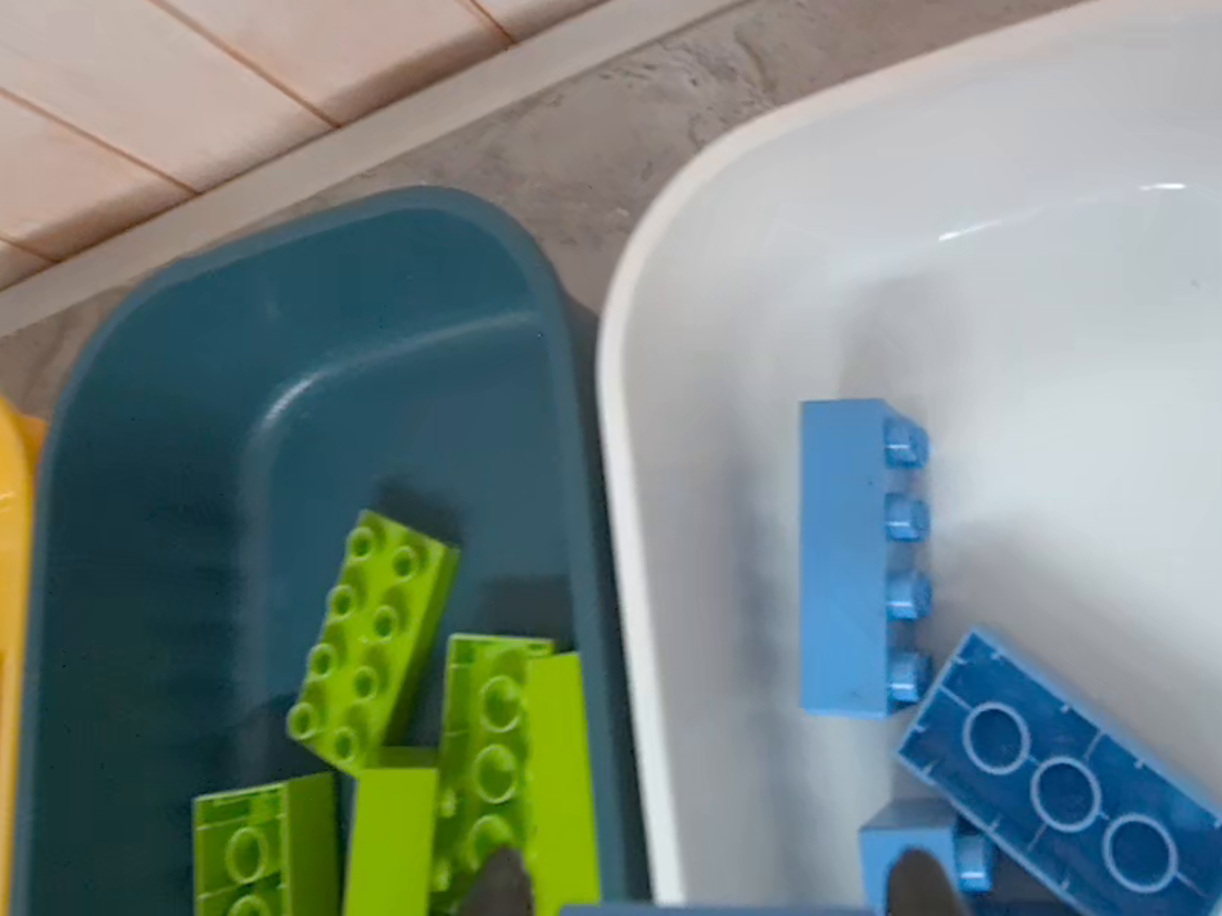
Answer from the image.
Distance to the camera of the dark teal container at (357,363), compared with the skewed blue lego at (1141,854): farther.
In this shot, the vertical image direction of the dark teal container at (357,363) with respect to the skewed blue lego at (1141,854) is up.
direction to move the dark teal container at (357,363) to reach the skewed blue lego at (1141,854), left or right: right
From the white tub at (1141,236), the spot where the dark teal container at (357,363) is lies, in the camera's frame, 0.217 meters left, 0.031 meters down and 0.077 meters forward.
